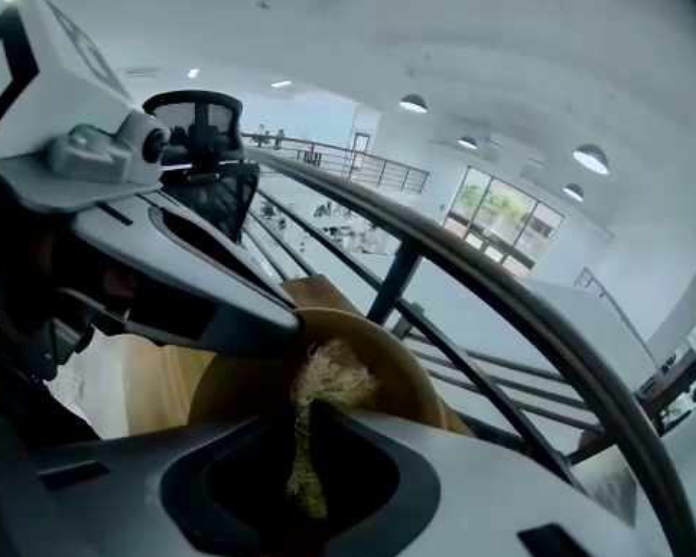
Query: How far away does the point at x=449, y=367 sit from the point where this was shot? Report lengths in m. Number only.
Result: 2.073
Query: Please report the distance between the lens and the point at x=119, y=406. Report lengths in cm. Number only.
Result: 21.4
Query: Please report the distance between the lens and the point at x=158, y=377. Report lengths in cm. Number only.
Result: 29.2
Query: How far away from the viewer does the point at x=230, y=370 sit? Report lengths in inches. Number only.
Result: 4.3
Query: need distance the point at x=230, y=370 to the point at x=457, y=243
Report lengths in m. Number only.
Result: 0.500
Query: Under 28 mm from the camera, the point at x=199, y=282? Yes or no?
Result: No
